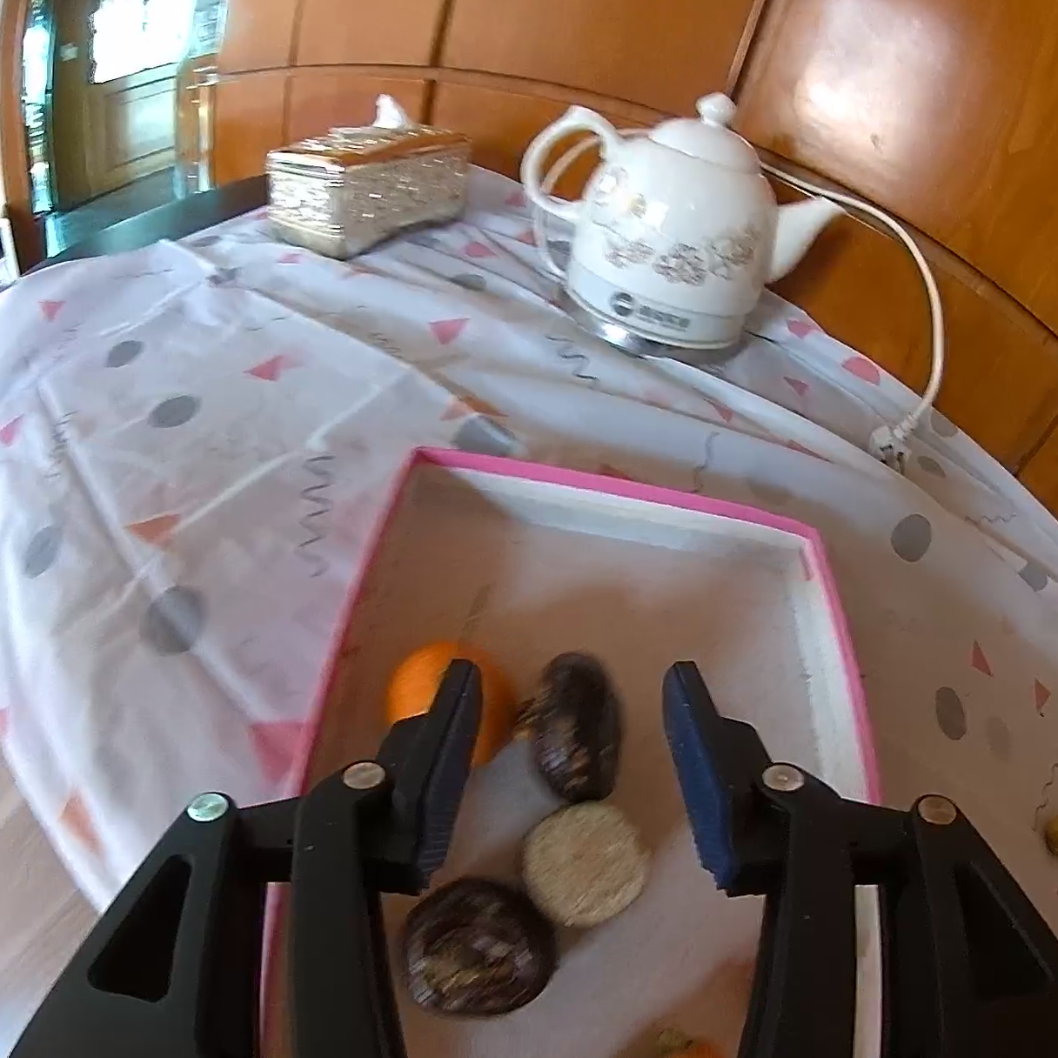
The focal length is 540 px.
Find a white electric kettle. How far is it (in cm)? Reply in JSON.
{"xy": [671, 254], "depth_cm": 31.1}
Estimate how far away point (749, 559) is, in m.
0.246
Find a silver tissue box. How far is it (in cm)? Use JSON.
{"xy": [366, 184], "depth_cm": 35.7}
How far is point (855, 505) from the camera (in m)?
0.291
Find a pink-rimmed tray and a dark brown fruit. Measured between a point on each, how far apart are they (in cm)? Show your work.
Pink-rimmed tray: at (832, 598), depth ≈ 21.2 cm
Dark brown fruit: at (577, 737), depth ≈ 13.8 cm
Difference across the image ≈ 11.5 cm
Depth difference = 21.2 - 13.8 = 7.4 cm
Total distance = √(difference across the image² + depth difference²) = √(11.5² + 7.4²) = 13.7 cm
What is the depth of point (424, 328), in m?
0.334
